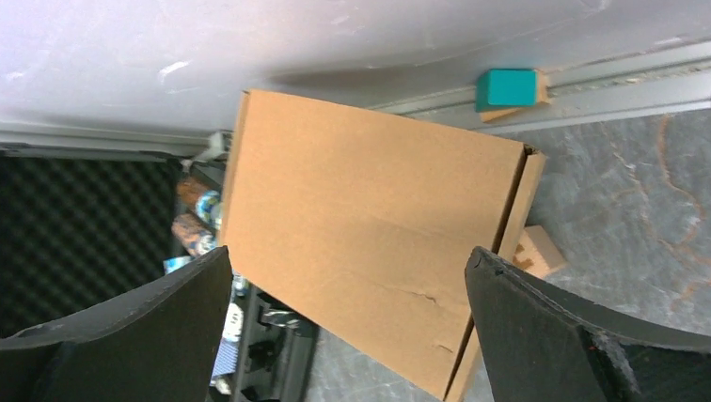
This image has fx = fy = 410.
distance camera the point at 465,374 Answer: Roughly 21cm.
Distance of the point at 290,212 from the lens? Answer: Roughly 27cm.
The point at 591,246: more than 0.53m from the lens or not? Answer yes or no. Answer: No.
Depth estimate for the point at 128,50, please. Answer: Roughly 25cm.
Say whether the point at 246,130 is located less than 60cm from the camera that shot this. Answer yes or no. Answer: Yes.
